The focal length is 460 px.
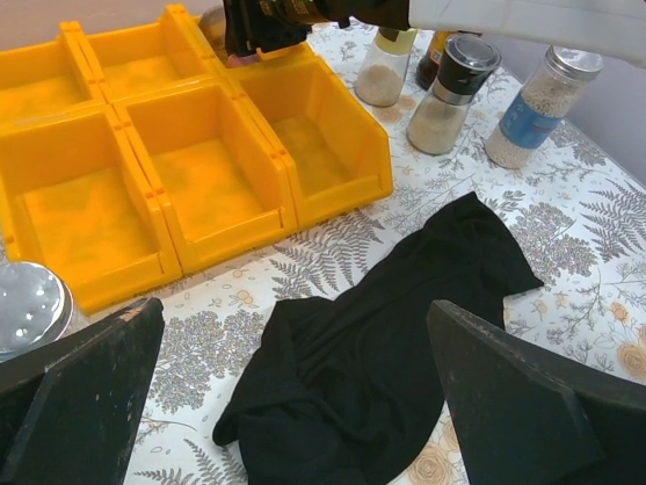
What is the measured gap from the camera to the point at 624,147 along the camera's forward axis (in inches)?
26.58

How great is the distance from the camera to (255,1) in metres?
0.448

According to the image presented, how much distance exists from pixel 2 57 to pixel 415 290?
1.715 feet

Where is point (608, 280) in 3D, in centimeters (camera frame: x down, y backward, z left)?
(4.3, -53.0, -32.5)

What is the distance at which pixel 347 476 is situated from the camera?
12.40 inches

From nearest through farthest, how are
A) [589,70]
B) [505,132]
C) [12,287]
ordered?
[12,287] → [589,70] → [505,132]

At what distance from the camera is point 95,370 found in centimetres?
10.0

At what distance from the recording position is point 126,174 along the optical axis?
1.370ft

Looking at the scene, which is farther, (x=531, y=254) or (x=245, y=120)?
(x=531, y=254)

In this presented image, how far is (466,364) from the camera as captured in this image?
4.68 inches

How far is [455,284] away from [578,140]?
0.359 metres

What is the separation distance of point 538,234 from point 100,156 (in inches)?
19.70

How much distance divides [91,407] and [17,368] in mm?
19

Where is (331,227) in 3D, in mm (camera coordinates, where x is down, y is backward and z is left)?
(-16, -499, -8)

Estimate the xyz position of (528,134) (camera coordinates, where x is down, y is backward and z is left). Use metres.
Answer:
(-0.129, -0.555, -0.243)

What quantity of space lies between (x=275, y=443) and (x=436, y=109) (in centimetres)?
41.1

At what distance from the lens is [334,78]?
513 millimetres

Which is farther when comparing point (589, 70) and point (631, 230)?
point (631, 230)

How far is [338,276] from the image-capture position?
467 millimetres

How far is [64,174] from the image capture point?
0.457 metres

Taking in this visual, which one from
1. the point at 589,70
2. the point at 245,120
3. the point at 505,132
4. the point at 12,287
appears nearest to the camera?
the point at 12,287

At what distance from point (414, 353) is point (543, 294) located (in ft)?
0.595

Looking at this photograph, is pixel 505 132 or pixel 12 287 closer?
pixel 12 287
